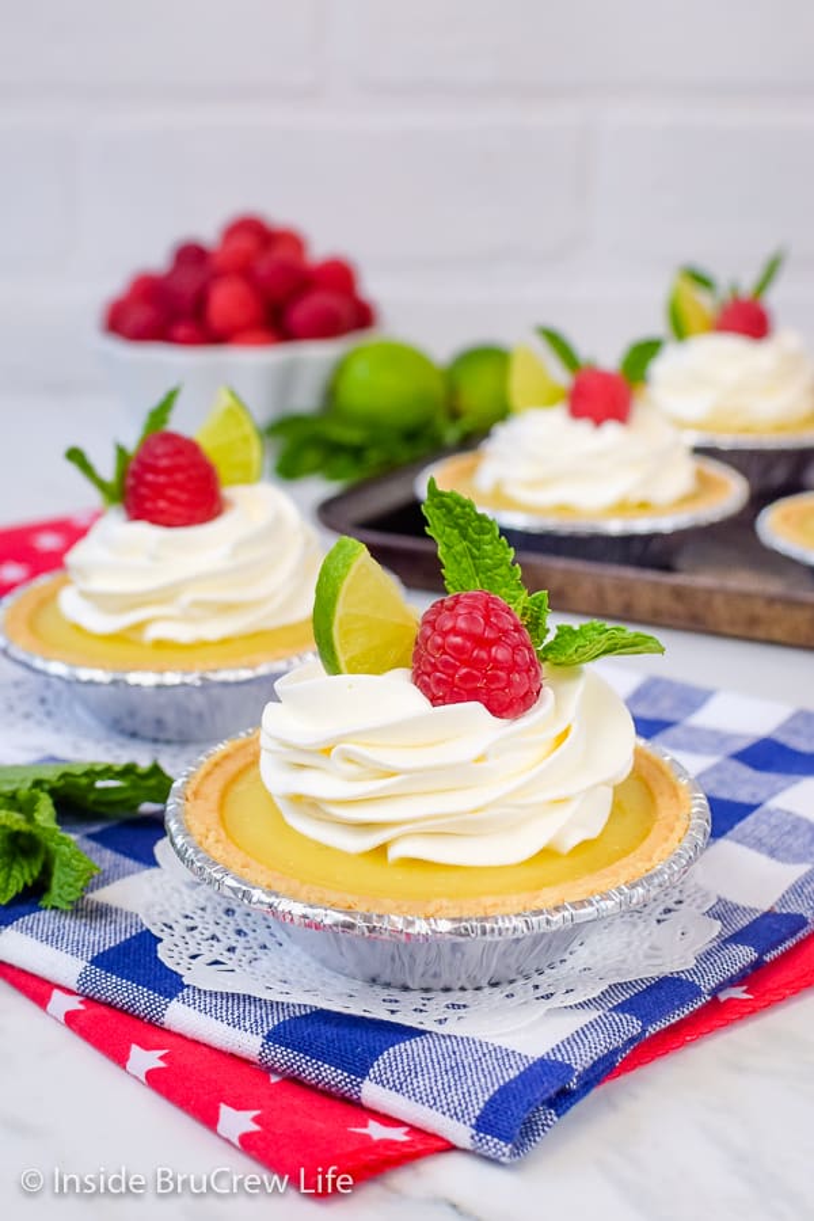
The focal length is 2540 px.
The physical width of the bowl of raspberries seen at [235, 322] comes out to 4 inches.
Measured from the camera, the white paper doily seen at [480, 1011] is 17 inches away.
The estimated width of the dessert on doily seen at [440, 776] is 4 inches.
